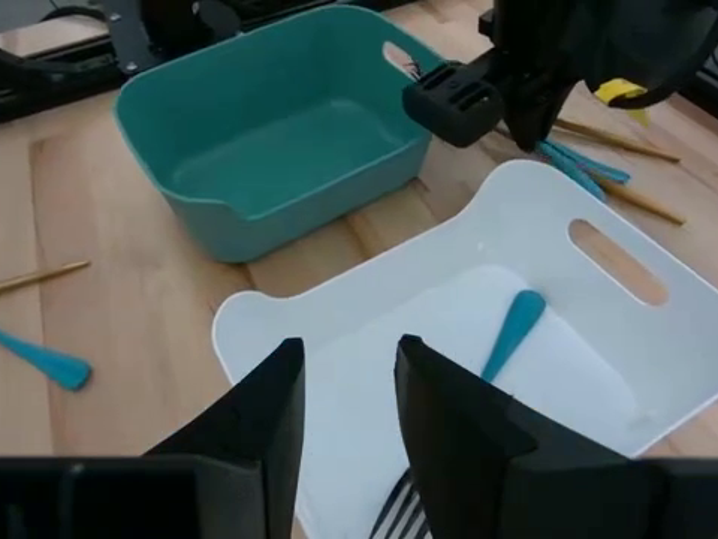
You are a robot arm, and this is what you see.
- For the slowest grab of the white tray near (612, 321), should the gripper parked at the right or left edge of the picture be used?
= left
- To centre the white tray near (612, 321) by extending the frame, which side should I extend, right or left?
= right
